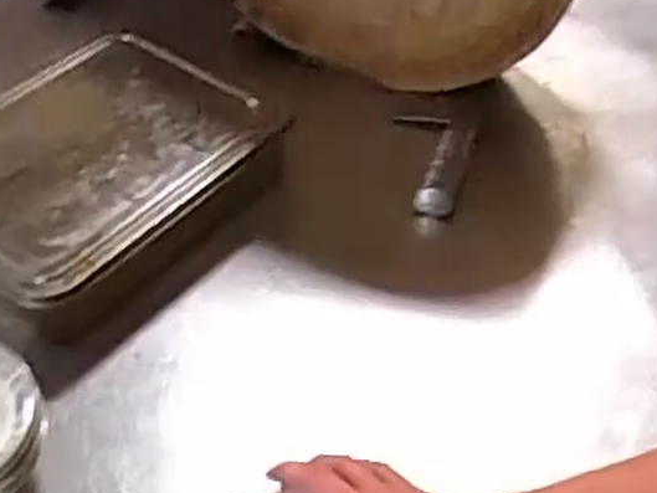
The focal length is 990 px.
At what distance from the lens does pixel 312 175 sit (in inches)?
35.81

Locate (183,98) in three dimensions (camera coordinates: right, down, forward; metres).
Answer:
(-0.124, -0.126, 0.848)

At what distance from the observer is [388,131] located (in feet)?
2.973

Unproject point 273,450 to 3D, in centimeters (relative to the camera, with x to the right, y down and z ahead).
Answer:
(-4.0, 15.1, 73.9)

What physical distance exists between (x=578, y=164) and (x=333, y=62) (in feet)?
0.871

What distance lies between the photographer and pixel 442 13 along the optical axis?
84.8 centimetres

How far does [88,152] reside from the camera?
31.08 inches

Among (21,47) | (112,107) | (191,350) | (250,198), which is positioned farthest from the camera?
(21,47)

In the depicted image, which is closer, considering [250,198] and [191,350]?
[191,350]

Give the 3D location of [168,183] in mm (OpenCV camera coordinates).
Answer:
(-126, -50, 780)

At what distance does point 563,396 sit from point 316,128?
0.318 meters

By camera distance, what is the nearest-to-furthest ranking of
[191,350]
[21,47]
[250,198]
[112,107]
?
[191,350] → [112,107] → [250,198] → [21,47]

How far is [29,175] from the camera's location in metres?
0.763

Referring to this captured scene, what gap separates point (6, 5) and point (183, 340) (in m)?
0.504

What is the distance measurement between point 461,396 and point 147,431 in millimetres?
246

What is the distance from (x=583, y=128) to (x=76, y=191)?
0.450m

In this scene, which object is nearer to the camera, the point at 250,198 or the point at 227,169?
the point at 227,169

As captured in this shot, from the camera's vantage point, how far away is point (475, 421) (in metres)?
0.789

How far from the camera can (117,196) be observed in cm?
77.4

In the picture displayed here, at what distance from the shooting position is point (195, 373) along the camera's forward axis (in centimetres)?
74.5

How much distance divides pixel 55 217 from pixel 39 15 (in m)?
0.428

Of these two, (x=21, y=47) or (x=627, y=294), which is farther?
(x=21, y=47)

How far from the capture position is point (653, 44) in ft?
3.284
